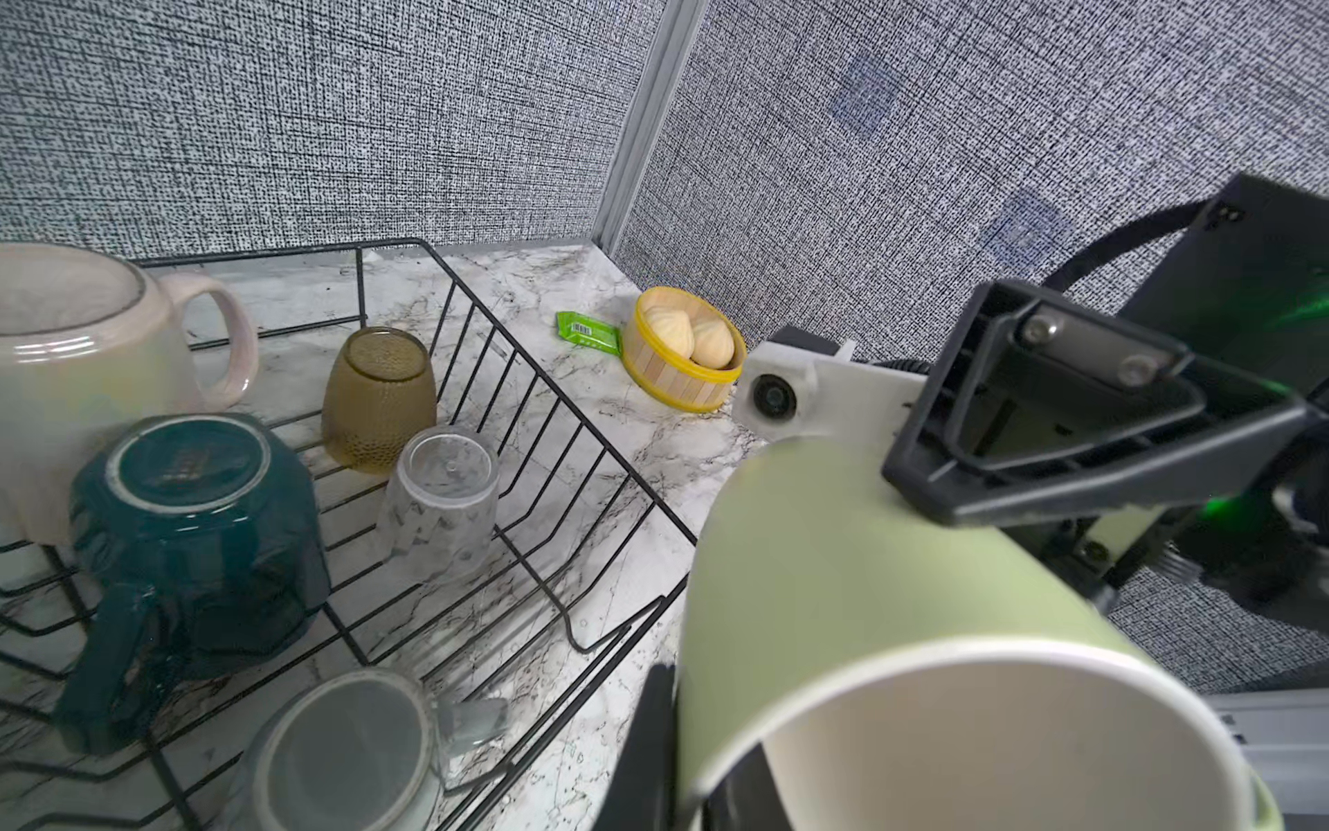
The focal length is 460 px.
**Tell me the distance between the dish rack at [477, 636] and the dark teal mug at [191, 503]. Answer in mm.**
Best guess: 182mm.

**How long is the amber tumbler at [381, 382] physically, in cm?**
9.9cm end to end.

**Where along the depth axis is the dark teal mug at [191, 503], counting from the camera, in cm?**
About 17.6cm from the camera.

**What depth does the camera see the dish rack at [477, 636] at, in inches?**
Roughly 12.4in.

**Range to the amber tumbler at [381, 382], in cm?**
I'd say 29.7cm.

